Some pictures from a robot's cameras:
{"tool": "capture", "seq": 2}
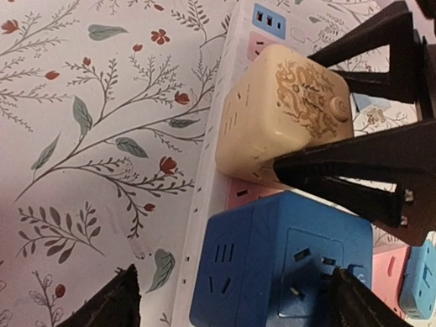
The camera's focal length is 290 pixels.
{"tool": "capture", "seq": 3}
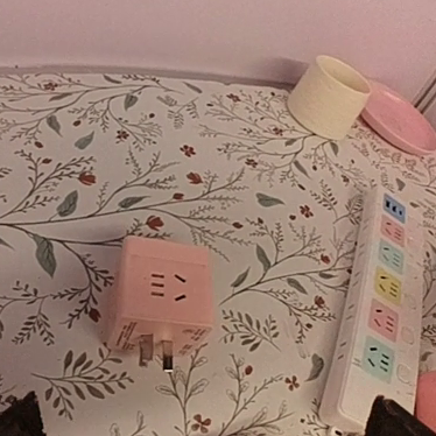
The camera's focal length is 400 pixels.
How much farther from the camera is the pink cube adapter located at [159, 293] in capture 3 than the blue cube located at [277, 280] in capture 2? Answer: 5.9 in.
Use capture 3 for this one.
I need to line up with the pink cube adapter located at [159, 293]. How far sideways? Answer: 1.1 in to the left.
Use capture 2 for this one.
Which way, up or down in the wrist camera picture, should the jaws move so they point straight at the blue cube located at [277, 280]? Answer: Up.
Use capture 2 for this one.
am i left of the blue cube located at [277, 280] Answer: Yes.
